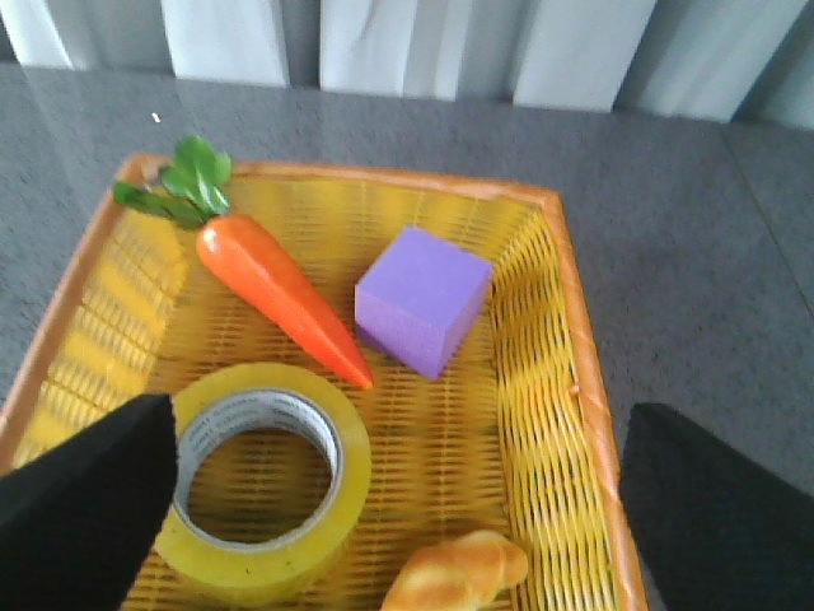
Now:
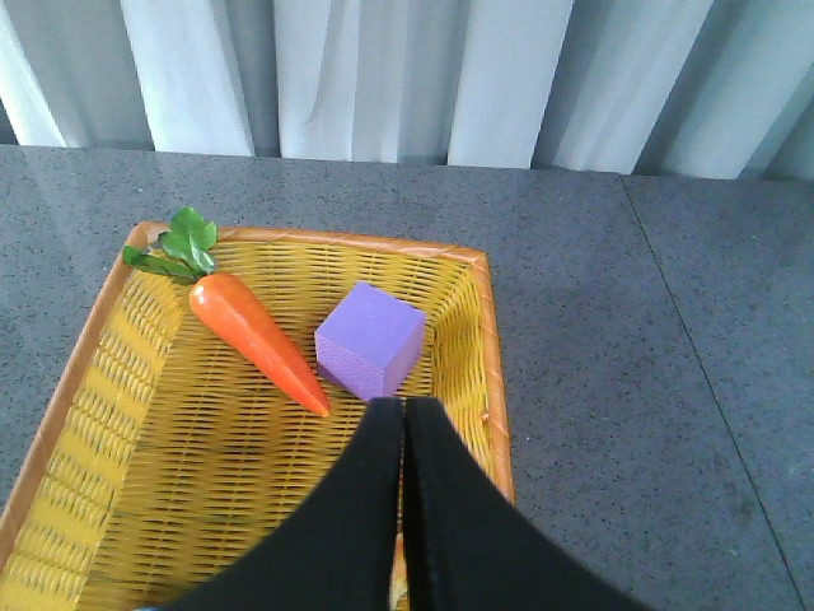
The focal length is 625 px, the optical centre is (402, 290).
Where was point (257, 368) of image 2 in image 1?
[282, 330]
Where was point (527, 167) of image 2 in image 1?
[607, 110]
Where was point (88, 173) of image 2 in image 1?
[96, 98]
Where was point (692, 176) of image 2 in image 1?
[800, 127]
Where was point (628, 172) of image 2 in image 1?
[727, 120]
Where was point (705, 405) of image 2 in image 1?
out of view
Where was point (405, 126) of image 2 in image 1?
[465, 54]
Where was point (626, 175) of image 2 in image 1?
[724, 123]
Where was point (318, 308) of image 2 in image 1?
[356, 258]
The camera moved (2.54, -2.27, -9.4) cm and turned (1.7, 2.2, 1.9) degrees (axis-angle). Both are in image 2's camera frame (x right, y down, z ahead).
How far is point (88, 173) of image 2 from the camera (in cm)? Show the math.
In image 1: (96, 98)
Lens distortion: small
Without the rotation = (96, 98) rotated by (-1.7, -2.2, -1.9) degrees = (62, 125)
Parallax in y = 125 - 173 = -48 px
Pixels from centre = 125 - 290 = -165 px
Depth = (focal length × move down - pixels from centre × move ahead) / parallax = (625 × (-2.27) - (-165) × (-9.4)) / (-48) = (-1418.75 - 1551) / (-48) = -2969.75 / (-48) = 61.9 cm
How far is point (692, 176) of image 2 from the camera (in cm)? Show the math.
In image 1: (800, 127)
Lens distortion: small
Without the rotation = (800, 127) rotated by (-1.7, -2.2, -1.9) degrees = (759, 138)
Parallax in x = 759 - 692 = 67 px
Pixels from centre = 759 - 402 = 357 px
Depth = (focal length × move right - pixels from centre × move ahead) / parallax = (625 × 2.54 - 357 × (-9.4)) / 67 = (1587.5 - (-3355.8)) / 67 = 4943.3 / 67 = 73.8 cm
